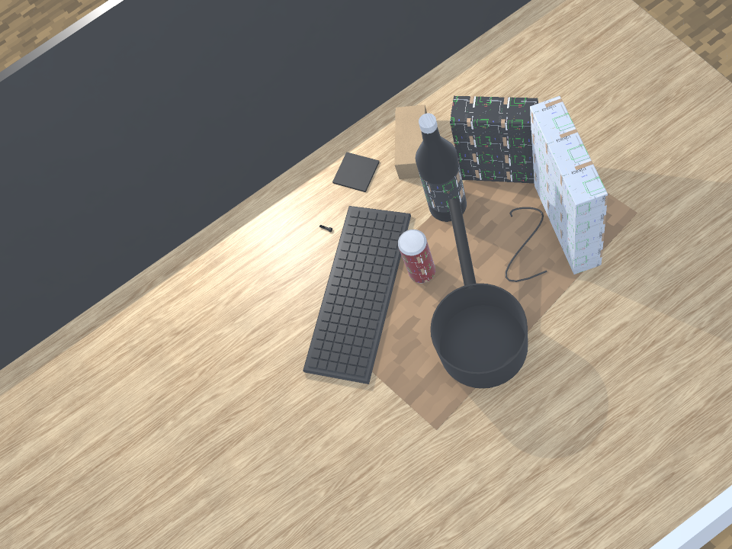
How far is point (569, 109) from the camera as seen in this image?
1808 millimetres

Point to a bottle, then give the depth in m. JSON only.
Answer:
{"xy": [438, 170], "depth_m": 1.585}

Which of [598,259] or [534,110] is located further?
[598,259]

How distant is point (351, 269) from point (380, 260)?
0.060 meters

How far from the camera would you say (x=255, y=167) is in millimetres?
2098

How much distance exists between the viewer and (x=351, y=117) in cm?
216.8

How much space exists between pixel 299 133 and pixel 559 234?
727 millimetres

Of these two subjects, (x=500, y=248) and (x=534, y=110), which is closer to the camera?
(x=534, y=110)

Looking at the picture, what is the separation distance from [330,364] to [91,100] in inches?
26.41

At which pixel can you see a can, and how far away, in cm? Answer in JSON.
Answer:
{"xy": [416, 255], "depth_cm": 160.0}

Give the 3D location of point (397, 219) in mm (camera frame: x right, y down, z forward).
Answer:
(63, -109, 1763)

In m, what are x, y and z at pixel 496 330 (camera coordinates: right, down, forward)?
(0.241, 0.104, 1.640)

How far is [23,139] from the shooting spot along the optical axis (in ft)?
5.382

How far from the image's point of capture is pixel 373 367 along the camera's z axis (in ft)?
5.455

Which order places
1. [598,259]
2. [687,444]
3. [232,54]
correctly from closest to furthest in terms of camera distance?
[687,444] < [598,259] < [232,54]

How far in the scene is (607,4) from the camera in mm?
1895

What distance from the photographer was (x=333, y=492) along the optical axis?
1582mm

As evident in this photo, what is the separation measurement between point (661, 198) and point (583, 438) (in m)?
0.493

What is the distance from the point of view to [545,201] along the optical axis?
1686mm
